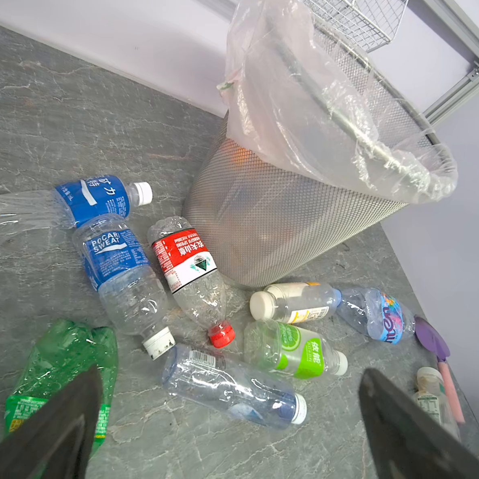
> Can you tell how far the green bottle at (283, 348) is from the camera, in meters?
0.353 meters.
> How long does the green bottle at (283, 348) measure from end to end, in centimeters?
16.2 centimeters.
